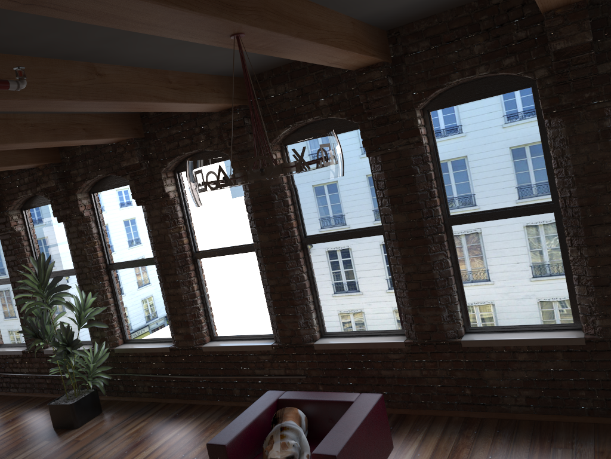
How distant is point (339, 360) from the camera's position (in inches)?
204

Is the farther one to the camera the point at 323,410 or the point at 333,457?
the point at 323,410

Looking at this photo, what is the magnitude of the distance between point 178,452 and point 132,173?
2955mm

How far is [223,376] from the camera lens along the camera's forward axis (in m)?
5.89

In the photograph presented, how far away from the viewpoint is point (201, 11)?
2.28 metres

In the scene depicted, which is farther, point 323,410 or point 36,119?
point 36,119

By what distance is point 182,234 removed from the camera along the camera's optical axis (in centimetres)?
599

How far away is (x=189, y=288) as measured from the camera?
603 cm

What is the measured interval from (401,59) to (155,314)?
4.25 meters

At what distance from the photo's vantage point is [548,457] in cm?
383

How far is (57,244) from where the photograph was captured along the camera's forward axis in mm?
7255

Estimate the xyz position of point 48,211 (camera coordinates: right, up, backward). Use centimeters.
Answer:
(-353, -9, -725)

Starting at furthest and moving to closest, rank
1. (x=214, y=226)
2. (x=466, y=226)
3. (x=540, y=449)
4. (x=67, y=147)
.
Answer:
(x=67, y=147)
(x=214, y=226)
(x=466, y=226)
(x=540, y=449)

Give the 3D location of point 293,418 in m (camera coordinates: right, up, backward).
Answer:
(-0.09, -1.61, -4.00)

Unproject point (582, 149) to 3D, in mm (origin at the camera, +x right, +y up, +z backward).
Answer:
(2043, 412, -3905)

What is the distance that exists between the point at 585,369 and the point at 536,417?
58 centimetres

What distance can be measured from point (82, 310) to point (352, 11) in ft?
15.6

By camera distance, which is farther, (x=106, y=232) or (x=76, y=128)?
(x=106, y=232)

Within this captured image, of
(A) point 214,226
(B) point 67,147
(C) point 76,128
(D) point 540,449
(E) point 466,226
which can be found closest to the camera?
(D) point 540,449

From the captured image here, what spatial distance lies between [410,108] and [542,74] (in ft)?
3.36

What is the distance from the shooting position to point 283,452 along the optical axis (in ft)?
11.7

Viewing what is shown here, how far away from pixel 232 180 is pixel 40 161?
4931 mm

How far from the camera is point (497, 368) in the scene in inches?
175
